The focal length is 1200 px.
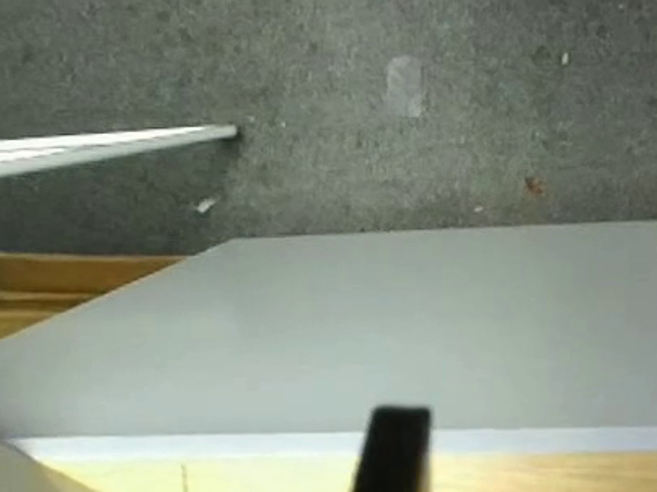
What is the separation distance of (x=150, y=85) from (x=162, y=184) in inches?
3.57

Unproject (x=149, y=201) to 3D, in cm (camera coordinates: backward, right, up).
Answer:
(-116.7, -16.4, 4.0)

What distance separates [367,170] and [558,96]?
0.604ft

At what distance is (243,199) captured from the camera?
1131 mm

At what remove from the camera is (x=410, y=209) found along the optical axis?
3.519 feet

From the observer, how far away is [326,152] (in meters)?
1.10

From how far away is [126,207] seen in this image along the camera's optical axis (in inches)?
46.37

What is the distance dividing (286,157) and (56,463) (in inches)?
26.17

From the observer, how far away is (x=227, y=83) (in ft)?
3.68

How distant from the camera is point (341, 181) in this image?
1.09 meters

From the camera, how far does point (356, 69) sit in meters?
1.08

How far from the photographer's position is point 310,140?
1102mm

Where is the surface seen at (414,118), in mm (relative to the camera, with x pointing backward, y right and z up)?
(-1065, 78, 112)

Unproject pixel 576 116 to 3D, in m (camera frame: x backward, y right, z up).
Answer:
(-1.009, 0.211, 0.110)

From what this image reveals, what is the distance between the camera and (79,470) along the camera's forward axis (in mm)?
468
